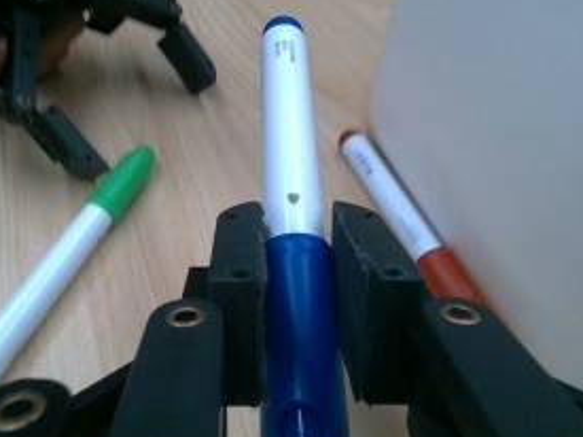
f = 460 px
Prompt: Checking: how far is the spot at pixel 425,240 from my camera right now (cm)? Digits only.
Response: 21.3

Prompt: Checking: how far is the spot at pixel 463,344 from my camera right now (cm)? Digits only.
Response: 6.4

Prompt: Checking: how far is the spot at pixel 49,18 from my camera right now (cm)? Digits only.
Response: 21.5

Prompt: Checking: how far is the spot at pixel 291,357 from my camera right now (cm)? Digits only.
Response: 8.7

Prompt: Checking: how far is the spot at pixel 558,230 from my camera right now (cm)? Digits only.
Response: 15.8

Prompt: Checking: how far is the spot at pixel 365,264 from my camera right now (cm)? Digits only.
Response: 8.0

